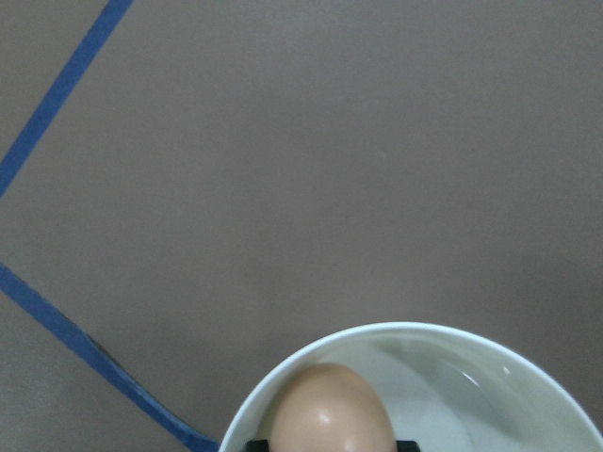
Let me know the depth of the spot at pixel column 472, row 403.
=> 16.5 cm.
What depth would a depth sensor at the camera report for the spot at pixel column 145, row 178?
=> 19.1 cm.
Please report the distance between the lens and the spot at pixel column 151, row 121.
=> 19.2 cm.
